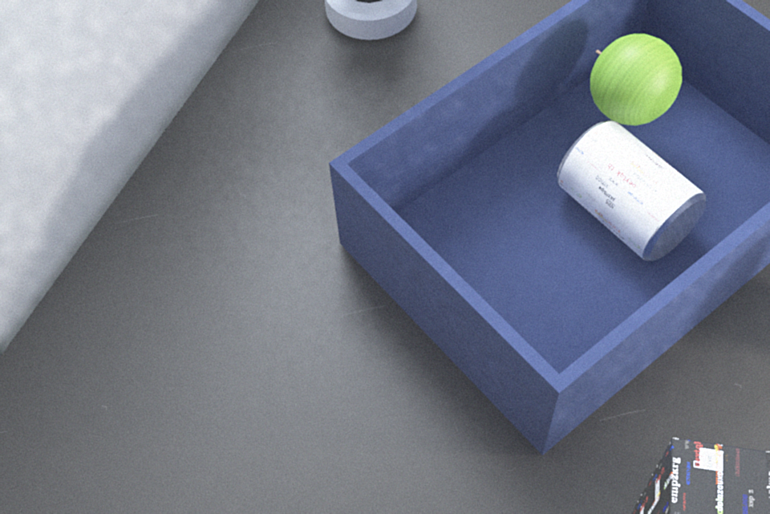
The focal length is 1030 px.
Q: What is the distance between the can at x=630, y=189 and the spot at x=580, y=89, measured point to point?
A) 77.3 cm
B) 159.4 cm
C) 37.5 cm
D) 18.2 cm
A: D) 18.2 cm
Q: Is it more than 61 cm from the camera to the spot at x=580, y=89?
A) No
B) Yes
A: B) Yes
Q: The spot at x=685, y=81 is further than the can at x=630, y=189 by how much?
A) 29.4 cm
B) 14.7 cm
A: B) 14.7 cm
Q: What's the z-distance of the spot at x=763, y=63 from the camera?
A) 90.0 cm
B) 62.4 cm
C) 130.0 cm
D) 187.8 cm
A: A) 90.0 cm
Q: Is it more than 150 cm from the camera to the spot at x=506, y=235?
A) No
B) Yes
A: A) No
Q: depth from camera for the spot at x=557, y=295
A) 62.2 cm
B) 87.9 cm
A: B) 87.9 cm
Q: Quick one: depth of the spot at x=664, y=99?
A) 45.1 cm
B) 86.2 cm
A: B) 86.2 cm
